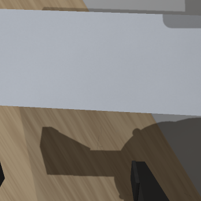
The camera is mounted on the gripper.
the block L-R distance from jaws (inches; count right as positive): 0.6
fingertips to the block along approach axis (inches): 0.5
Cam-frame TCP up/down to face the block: up
